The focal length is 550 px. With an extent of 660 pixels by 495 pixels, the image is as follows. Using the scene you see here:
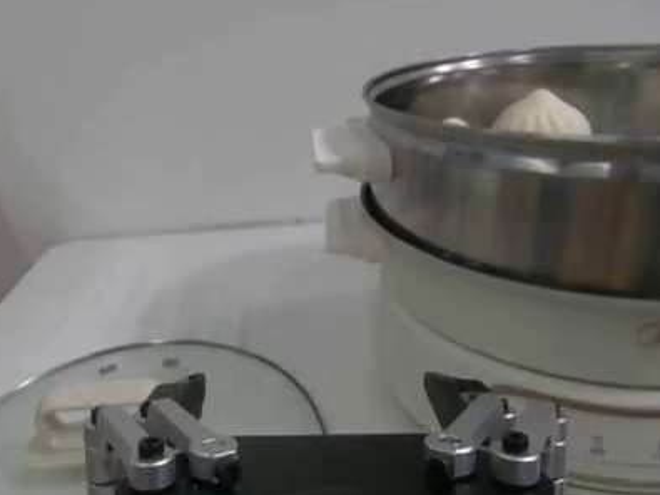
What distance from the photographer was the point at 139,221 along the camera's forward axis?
0.71m

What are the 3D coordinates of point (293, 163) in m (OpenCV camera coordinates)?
(-0.048, -0.105, 0.690)

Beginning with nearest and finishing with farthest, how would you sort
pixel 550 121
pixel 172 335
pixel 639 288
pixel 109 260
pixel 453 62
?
1. pixel 639 288
2. pixel 550 121
3. pixel 453 62
4. pixel 172 335
5. pixel 109 260

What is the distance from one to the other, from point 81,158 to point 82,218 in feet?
0.27

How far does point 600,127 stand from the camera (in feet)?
1.53

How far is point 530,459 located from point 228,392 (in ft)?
1.01

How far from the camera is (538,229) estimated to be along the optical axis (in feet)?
0.86

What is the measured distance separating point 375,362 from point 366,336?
0.04 meters

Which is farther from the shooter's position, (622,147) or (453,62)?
(453,62)

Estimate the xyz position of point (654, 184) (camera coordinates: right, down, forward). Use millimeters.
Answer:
(133, -26, 236)

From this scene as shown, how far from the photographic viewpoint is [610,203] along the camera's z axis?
0.24 meters

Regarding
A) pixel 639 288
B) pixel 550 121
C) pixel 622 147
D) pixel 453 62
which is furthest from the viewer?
pixel 453 62

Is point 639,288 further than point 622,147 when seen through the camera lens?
Yes

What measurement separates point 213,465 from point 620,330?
0.21 meters

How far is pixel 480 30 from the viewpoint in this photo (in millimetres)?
637

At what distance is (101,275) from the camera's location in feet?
2.03

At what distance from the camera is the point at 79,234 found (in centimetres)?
70.6

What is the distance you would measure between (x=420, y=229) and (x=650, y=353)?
12.7cm

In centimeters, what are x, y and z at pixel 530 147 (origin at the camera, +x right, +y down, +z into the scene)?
(8.7, -4.4, 24.9)

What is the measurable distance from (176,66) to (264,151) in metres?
0.14

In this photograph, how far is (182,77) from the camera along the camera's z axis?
636 mm

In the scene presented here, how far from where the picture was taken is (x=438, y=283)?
1.041 feet

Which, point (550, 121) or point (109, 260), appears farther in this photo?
point (109, 260)
